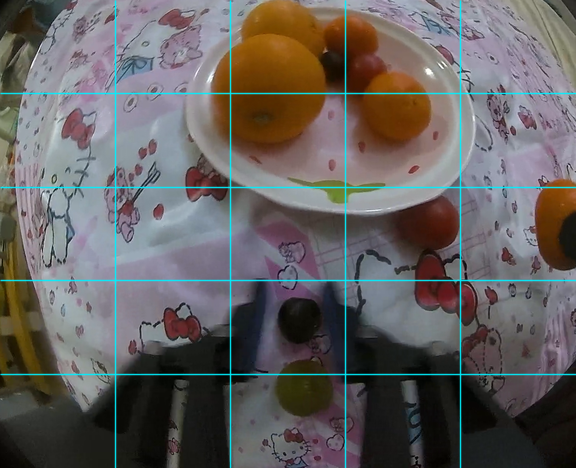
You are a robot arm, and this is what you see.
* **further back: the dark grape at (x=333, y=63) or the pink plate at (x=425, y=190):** dark grape
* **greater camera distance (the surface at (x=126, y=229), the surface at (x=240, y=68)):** surface at (x=126, y=229)
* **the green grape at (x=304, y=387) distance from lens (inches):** 3.8
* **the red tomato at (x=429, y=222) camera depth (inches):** 4.1
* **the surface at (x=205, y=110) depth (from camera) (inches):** 4.9
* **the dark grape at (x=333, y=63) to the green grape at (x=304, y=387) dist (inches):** 7.9
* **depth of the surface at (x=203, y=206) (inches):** 5.0
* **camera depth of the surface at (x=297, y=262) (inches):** 4.9
